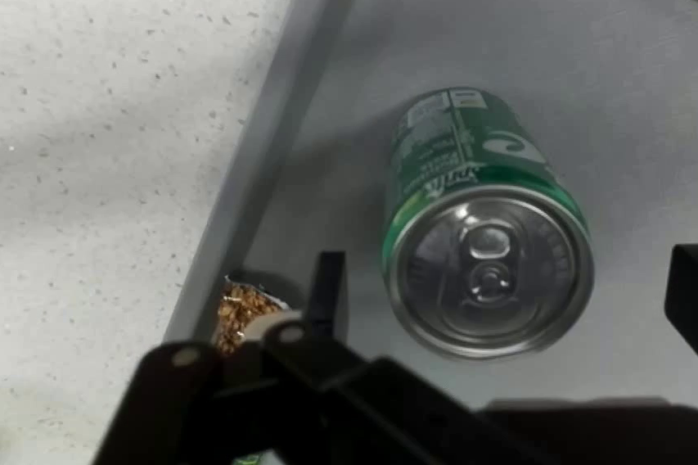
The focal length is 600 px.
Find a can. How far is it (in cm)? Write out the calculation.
Location: (486, 257)
Edge pixels: (384, 239), (577, 203)
Apparent size = √((577 - 384)² + (239 - 203)²) = 196 px
Physical size ≈ 5.0 cm
Depth = focal length × physical size / apparent size = 600 × 5.0 / 196 = 15.3 cm
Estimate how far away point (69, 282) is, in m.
0.281
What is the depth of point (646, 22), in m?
0.230
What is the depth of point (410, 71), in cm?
23.7
